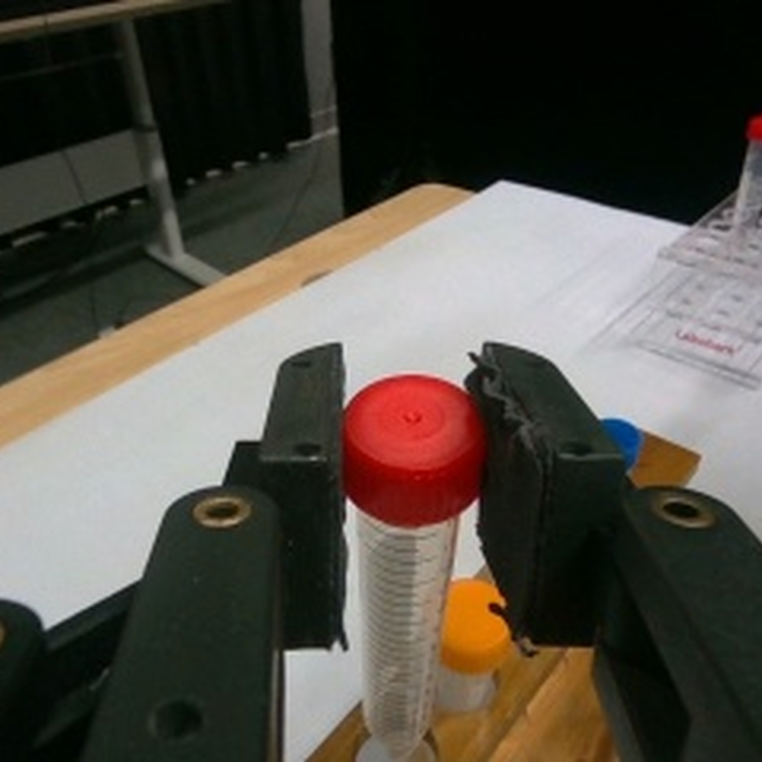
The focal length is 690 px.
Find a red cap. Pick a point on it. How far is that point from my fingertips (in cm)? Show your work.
Where the fingertips would meet: pixel (404, 428), depth ≈ 11.4 cm
Red cap: pixel (414, 449), depth ≈ 8.4 cm
Forward = object depth − fingertip depth = 8.4 − 11.4 = -3.0 cm
Right of the fingertips ≈ -0.1 cm
Down from the fingertips ≈ 0.1 cm
Straight-line distance = √(forward² + right² + down²) = √((-3.0)² + (-0.1)² + 0.1²) = 3.0 cm
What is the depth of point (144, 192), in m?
2.352
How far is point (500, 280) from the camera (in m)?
0.559
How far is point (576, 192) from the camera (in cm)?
121.1
